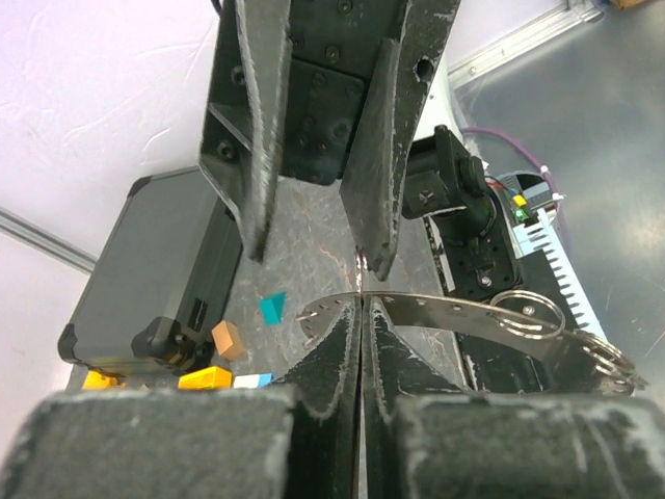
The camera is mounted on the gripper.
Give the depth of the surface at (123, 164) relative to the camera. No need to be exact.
81 cm
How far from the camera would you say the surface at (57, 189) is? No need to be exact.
84 cm
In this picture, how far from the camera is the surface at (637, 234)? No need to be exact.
41 cm
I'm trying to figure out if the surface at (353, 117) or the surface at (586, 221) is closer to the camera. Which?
the surface at (353, 117)
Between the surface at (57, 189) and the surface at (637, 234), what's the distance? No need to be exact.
90 cm
